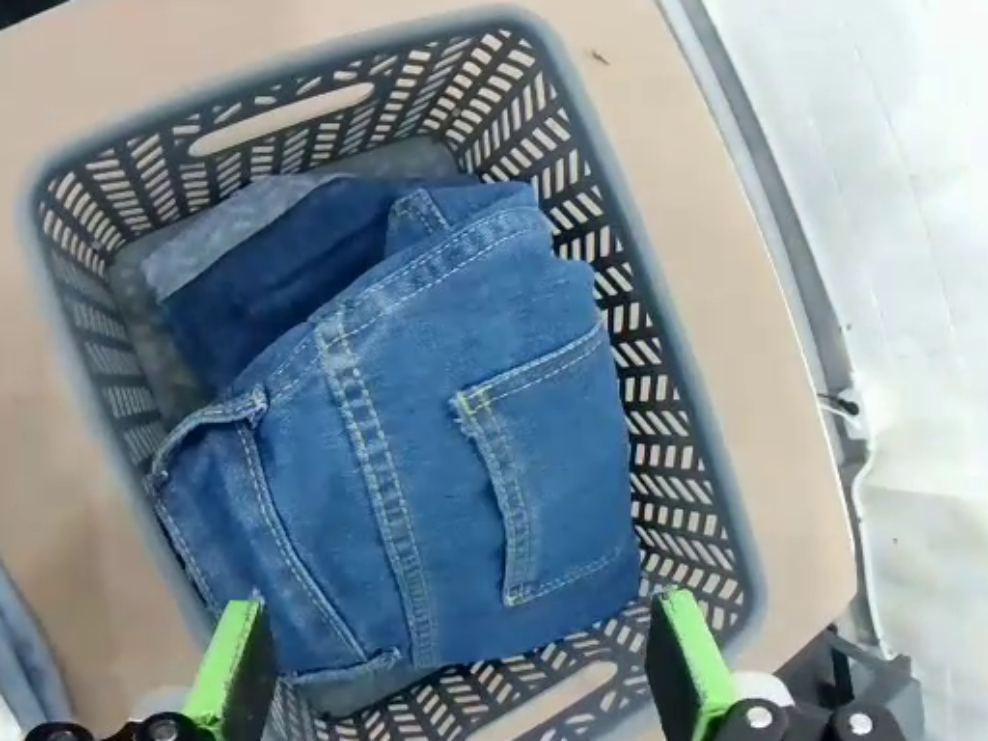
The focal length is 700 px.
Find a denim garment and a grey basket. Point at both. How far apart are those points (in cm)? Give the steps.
Denim garment: at (410, 475), depth ~ 23.8 cm
Grey basket: at (481, 83), depth ~ 31.5 cm
Gap in the image plane ~ 17.9 cm
Depth gap = 31.5 - 23.8 = 7.7 cm
Distance = sqrt(gap in the image plane**2 + depth gap**2) = sqrt(17.9**2 + 7.7**2) = 19.5 cm
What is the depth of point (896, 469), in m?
1.502
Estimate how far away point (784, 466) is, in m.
0.458
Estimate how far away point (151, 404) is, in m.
0.312
